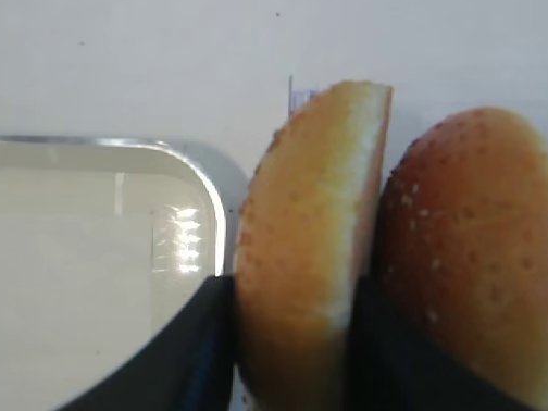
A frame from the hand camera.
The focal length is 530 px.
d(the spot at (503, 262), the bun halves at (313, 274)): 3.7 cm
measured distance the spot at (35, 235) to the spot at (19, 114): 4.7 cm
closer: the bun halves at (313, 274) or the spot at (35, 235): the bun halves at (313, 274)
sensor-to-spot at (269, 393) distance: 10.4 cm
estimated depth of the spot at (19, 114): 21.0 cm
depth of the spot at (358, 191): 10.0 cm
